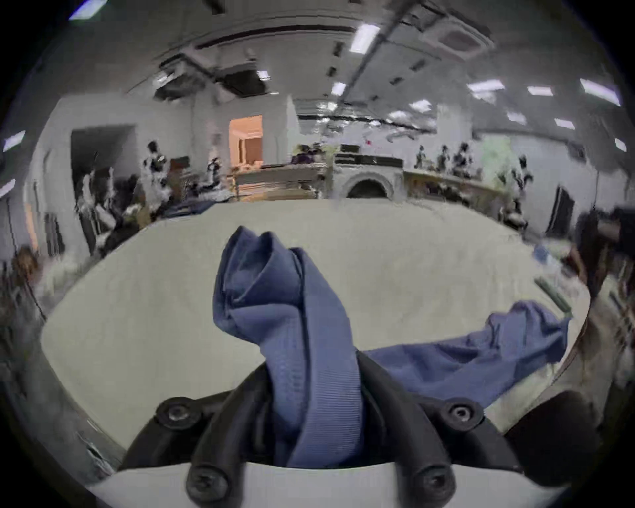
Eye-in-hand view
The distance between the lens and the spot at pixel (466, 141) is 4.30 metres.
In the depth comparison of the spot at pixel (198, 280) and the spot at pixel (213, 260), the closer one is the spot at pixel (198, 280).
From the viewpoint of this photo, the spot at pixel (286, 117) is 4.93 metres away.
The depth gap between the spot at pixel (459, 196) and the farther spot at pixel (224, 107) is 1.05 metres.
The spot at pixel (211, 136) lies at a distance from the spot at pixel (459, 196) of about 6.95 metres.
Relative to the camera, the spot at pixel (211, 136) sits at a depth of 4.46 metres.
